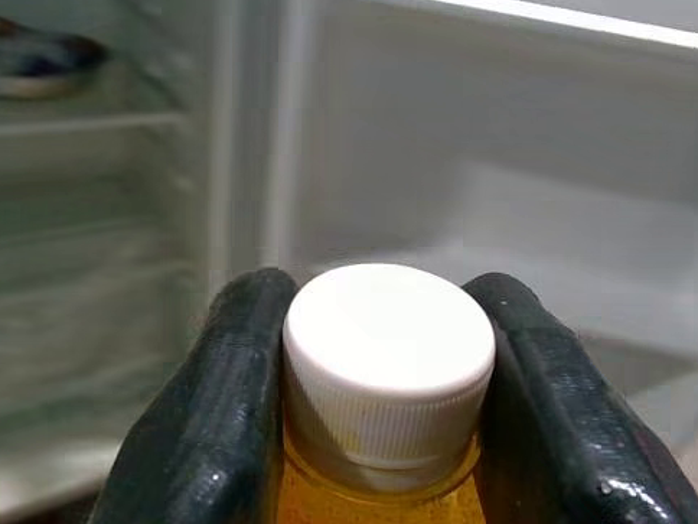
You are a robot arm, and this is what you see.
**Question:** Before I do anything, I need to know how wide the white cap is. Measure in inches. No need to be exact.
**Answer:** 1 inch.

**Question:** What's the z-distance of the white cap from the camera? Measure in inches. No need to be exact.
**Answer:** 3 inches.

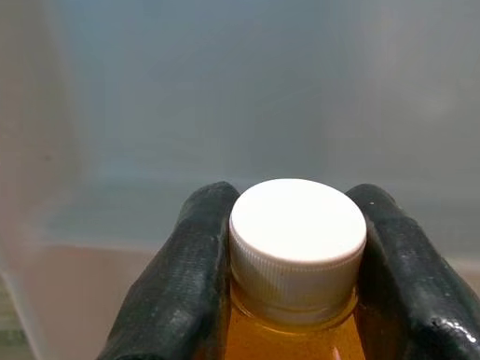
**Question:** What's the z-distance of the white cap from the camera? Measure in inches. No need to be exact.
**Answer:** 3 inches.

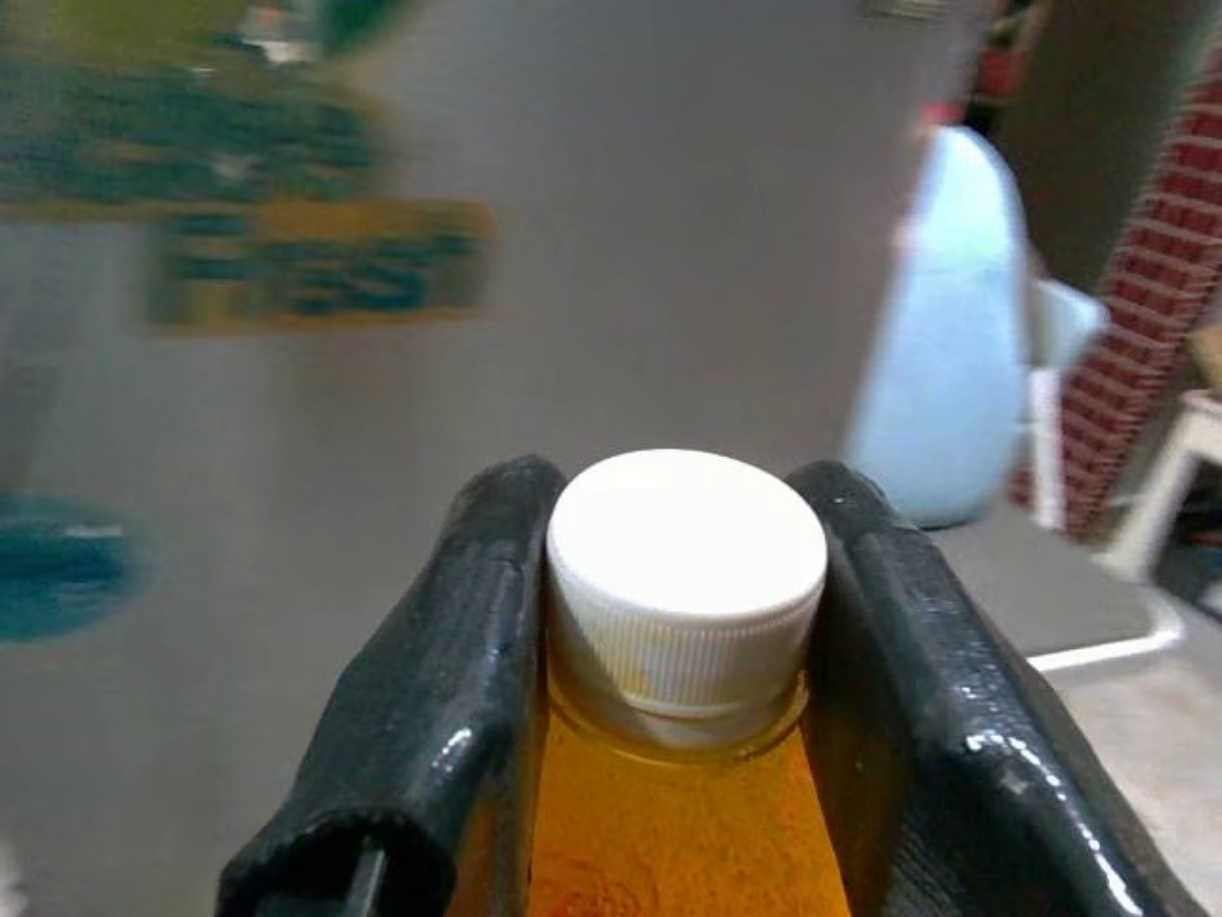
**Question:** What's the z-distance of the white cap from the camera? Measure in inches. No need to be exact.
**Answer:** 3 inches.

